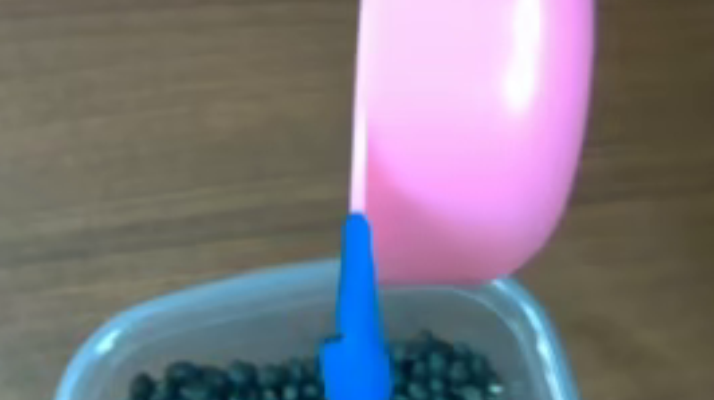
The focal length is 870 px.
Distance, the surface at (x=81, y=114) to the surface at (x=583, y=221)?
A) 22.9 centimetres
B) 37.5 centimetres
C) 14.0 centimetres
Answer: A
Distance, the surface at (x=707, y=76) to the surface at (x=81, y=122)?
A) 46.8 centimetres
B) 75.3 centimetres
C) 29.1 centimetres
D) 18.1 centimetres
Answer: C
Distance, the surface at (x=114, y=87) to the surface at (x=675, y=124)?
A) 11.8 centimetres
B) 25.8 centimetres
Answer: B
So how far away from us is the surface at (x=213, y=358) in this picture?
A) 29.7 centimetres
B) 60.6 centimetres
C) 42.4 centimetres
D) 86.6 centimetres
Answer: A
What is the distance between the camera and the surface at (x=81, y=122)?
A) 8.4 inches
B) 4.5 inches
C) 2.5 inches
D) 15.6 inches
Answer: D
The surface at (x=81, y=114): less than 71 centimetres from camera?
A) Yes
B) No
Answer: A
